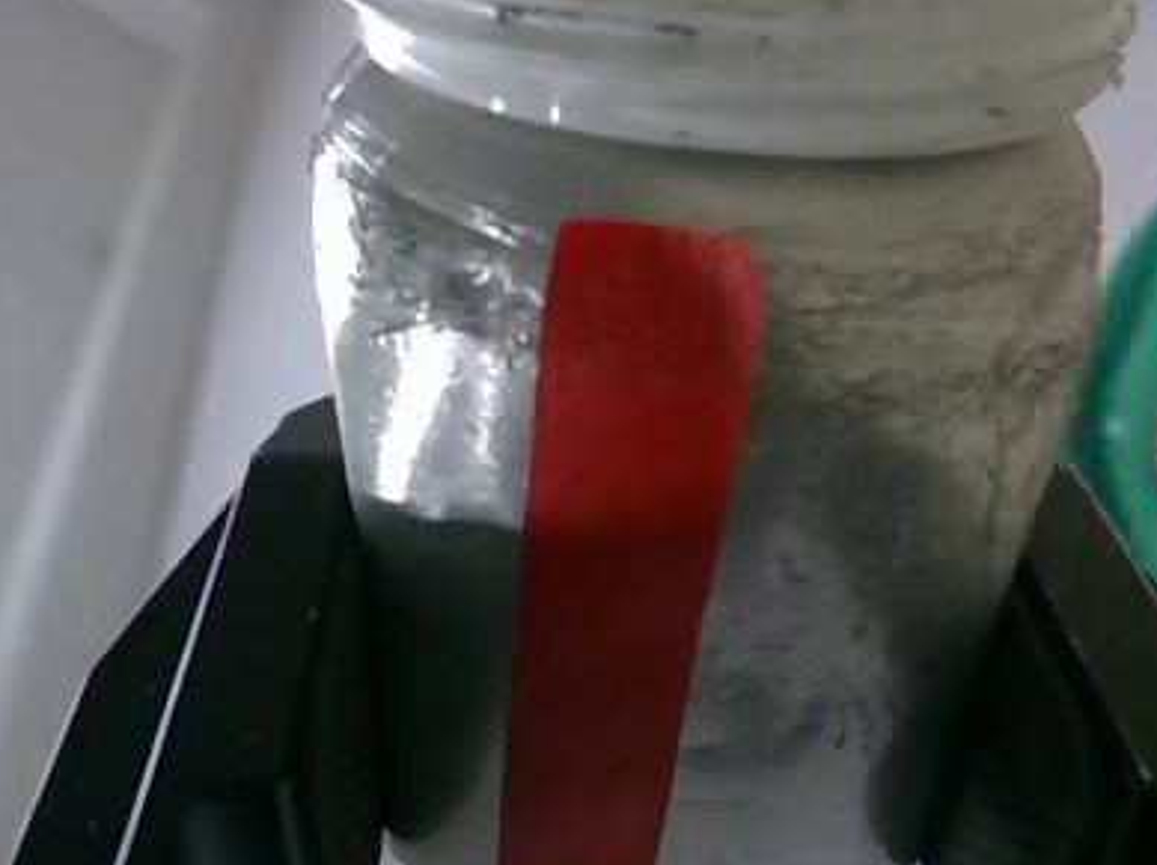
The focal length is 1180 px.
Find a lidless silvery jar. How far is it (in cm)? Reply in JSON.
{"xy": [819, 54], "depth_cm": 5.5}
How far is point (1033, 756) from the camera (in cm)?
6.7
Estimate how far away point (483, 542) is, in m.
0.06
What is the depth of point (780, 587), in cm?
6.1
